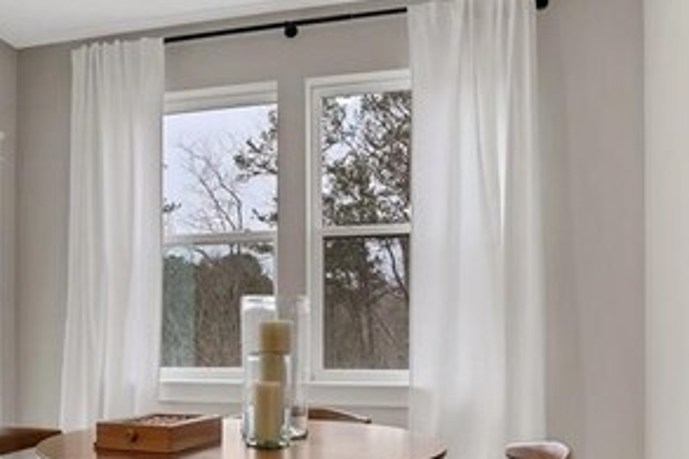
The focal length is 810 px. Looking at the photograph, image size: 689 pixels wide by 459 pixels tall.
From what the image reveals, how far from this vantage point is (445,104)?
12.3 ft

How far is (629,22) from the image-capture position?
152 inches

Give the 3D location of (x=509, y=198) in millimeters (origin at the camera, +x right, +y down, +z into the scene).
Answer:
(667, -113, 3685)

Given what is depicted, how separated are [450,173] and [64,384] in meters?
2.06

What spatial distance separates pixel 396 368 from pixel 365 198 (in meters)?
0.81

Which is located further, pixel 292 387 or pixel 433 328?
pixel 433 328

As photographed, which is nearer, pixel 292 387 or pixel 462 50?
pixel 292 387

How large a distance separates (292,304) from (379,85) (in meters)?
1.90

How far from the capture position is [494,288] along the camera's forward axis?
362 centimetres

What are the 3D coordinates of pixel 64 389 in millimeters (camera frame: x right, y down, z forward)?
(-1376, 783, 3803)

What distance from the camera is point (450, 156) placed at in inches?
147

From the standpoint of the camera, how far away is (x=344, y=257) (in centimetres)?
396

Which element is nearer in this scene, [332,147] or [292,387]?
[292,387]

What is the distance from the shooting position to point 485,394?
3.56 m

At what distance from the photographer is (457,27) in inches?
149

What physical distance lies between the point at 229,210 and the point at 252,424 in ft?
6.97

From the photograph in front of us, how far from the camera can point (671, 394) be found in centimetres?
319

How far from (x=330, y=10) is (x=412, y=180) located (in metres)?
0.92

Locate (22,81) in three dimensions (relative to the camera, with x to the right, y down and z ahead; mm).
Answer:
(-1729, -806, 4264)

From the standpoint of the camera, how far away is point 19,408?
13.1 feet

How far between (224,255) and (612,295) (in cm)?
174
